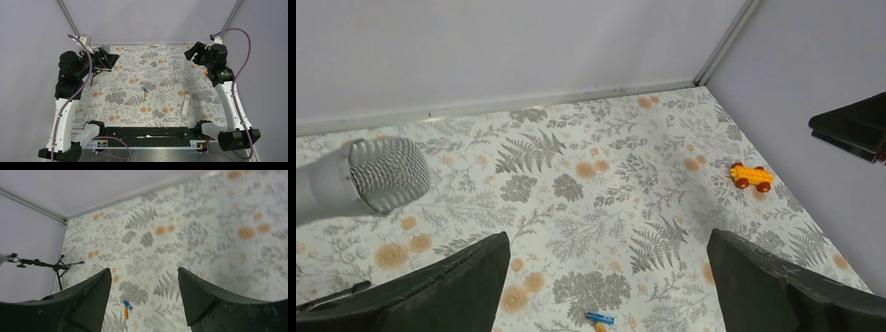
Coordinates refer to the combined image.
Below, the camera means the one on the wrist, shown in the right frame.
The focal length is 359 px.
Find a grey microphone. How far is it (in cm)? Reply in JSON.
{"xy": [352, 180], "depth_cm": 19.8}
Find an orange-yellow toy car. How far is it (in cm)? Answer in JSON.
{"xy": [750, 175], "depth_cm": 83.7}
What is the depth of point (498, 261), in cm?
13.6
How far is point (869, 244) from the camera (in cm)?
80.9
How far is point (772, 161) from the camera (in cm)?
93.8
